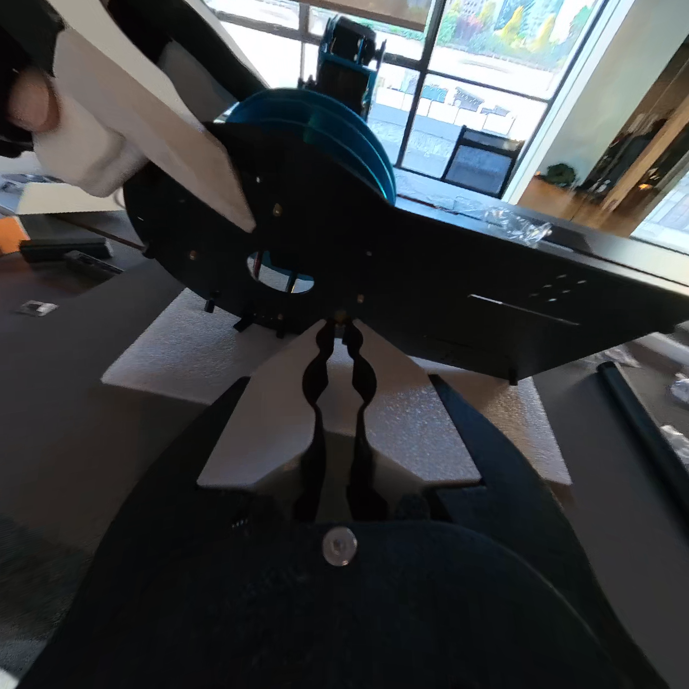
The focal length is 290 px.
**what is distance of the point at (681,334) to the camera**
The point at (681,334) sits about 35.9cm away.

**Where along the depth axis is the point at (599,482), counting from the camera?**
About 19.7cm from the camera.

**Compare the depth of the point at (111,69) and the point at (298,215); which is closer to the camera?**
The point at (111,69) is the nearer one.

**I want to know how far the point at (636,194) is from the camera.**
I'd say 237.9cm.

